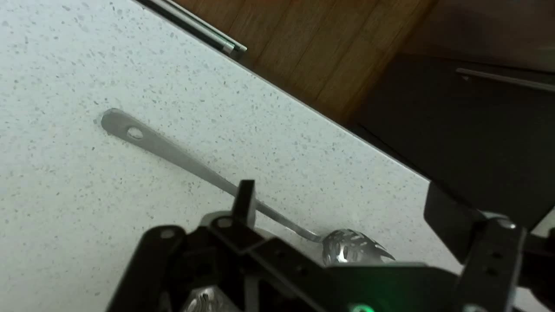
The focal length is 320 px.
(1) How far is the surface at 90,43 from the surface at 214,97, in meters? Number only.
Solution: 0.115
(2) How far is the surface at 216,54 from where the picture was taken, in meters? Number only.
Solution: 0.297
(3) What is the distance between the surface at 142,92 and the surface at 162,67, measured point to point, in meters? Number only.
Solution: 0.031
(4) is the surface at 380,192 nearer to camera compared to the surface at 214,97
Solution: No
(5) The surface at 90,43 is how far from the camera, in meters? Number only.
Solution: 0.279
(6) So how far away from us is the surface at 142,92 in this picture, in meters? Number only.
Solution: 0.300
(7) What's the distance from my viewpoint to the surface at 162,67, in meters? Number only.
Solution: 0.294
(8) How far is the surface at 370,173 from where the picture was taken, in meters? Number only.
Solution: 0.365
